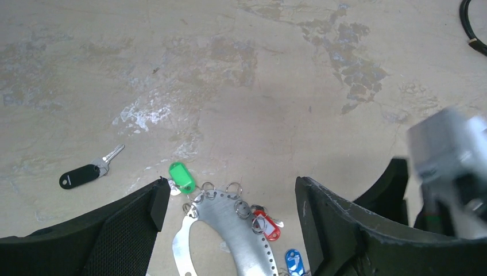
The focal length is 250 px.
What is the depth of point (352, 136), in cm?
38.9
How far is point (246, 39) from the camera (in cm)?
39.4
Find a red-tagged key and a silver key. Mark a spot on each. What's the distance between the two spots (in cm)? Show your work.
Red-tagged key: pixel (267, 225), depth ≈ 34.2 cm
Silver key: pixel (100, 162), depth ≈ 32.4 cm
Offset in the image plane ≈ 24.0 cm
Depth offset = 34.2 - 32.4 = 1.8 cm
Straight-line distance = √(offset in the image plane² + depth offset²) = √(24.0² + 1.8²) = 24.1 cm
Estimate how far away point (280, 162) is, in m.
0.363
